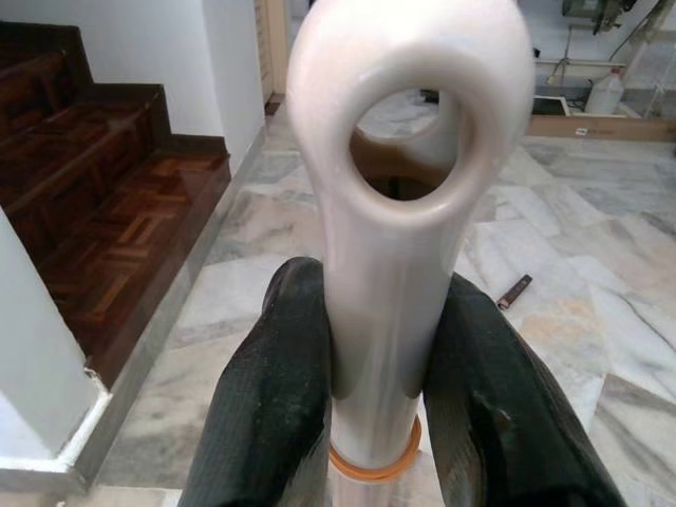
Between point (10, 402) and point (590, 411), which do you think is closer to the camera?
point (10, 402)

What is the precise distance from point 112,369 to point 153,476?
0.743 feet

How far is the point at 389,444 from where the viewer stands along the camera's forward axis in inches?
3.85

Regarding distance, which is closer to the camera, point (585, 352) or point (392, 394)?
point (392, 394)

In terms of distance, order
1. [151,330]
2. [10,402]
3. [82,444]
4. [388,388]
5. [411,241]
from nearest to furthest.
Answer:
[411,241] → [388,388] → [10,402] → [82,444] → [151,330]

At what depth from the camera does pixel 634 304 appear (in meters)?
1.21

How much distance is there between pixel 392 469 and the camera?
106 millimetres

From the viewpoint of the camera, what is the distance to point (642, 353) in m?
1.07

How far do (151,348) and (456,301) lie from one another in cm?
106.8

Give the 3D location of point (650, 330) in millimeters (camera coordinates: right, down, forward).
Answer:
(804, 205, 1133)

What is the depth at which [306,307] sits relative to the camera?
0.07 m

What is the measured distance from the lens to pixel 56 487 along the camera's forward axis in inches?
32.07

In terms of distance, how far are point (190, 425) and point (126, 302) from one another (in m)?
0.30

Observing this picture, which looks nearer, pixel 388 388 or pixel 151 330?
pixel 388 388

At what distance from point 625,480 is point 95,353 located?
1.05 meters

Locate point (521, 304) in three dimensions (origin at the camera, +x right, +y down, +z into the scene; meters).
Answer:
(0.492, 0.146, 1.199)

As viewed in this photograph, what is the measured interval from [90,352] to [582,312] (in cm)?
120.3

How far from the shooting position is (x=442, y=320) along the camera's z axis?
79 millimetres

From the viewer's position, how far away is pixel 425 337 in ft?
0.25

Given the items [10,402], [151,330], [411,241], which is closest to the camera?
[411,241]

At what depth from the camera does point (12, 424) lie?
71.9cm

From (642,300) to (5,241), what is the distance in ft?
4.85

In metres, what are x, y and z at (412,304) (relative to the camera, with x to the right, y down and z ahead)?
(0.011, 0.008, 0.068)
